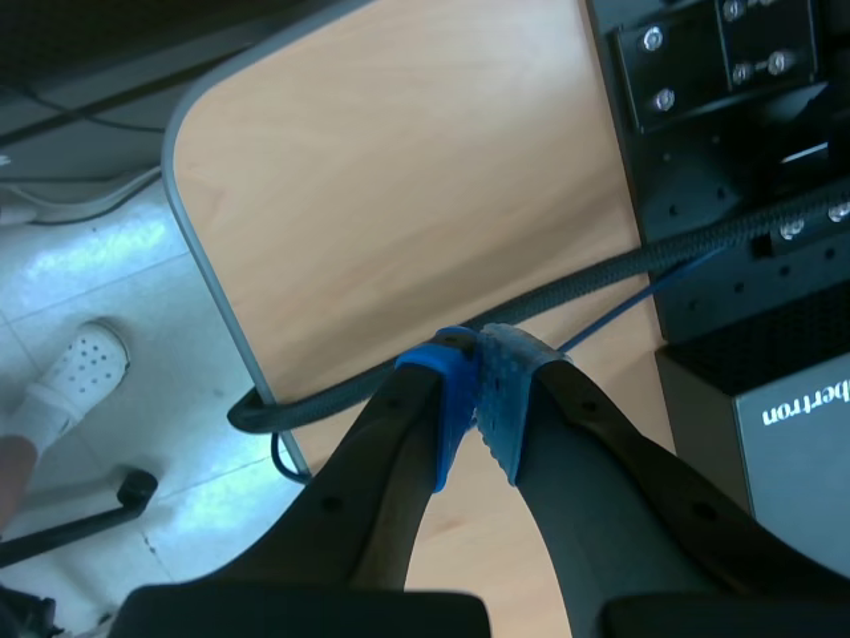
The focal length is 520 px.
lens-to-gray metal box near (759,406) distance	25.7 centimetres
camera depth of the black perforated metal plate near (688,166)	29.4 centimetres
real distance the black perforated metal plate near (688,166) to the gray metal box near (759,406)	13.6 centimetres
